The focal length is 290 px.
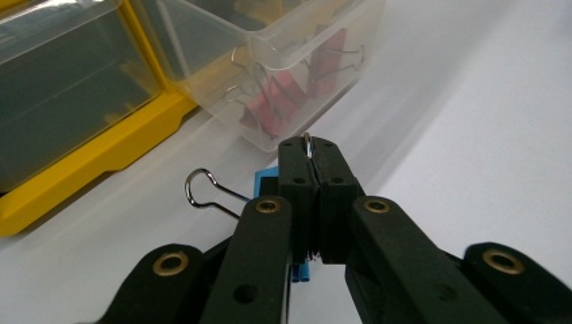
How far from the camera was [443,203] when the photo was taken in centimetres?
17.4

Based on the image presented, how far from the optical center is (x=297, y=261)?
0.280 ft

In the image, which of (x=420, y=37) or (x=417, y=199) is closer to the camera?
(x=417, y=199)

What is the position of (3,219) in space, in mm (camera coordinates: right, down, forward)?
(-156, 32, 161)

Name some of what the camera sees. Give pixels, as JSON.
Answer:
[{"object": "clear plastic bin", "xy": [283, 61]}, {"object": "blue binder clip", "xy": [269, 172]}]

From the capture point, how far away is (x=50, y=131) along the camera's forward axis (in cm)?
16.9

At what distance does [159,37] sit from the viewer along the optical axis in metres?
0.166

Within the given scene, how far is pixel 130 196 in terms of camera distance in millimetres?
189

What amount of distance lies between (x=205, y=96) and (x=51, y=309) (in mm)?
141

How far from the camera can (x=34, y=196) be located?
168 millimetres

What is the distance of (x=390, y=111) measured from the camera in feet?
0.723

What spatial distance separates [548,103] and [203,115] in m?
0.261

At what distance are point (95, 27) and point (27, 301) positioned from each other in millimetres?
150

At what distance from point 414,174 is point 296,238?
130 mm

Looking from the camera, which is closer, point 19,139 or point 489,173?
point 19,139

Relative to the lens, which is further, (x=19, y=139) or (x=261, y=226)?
(x=19, y=139)

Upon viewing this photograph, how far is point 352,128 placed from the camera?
8.35 inches

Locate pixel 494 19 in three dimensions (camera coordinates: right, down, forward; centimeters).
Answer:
(20.5, -14.1, 28.6)
